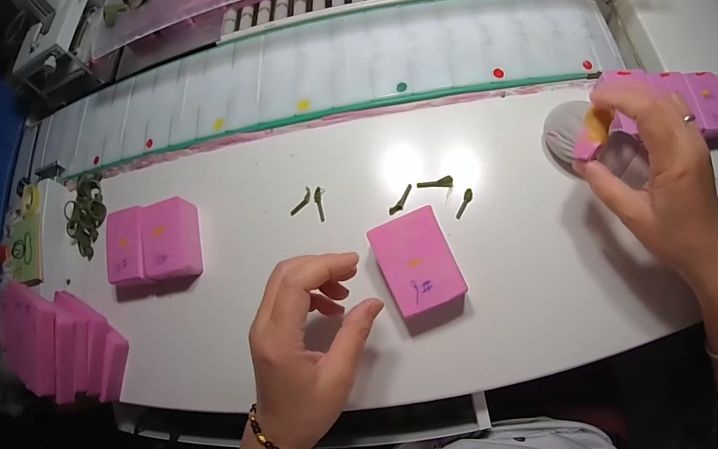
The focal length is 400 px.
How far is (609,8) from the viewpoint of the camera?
36.7cm

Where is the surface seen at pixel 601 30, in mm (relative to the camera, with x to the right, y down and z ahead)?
(257, -212, 341)

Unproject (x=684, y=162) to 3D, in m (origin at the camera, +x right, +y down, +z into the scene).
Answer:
(0.196, -0.033, 0.183)

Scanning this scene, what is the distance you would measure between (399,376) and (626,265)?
0.22 m

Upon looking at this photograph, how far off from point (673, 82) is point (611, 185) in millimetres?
180

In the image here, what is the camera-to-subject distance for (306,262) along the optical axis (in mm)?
243

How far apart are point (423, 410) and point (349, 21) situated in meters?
0.41

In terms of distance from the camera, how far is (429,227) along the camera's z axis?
0.30m

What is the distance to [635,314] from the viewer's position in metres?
0.28

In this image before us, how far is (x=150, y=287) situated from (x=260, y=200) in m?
0.15

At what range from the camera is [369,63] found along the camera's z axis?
1.208ft

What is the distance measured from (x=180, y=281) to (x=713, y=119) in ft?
1.77

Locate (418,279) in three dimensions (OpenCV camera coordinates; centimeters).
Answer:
(4.2, 4.0, 29.3)

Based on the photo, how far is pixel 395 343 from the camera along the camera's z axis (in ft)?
1.04

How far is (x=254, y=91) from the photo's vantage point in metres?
0.39

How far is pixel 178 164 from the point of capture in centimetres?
40.0

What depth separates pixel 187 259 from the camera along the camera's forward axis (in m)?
0.35

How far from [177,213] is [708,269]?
429mm
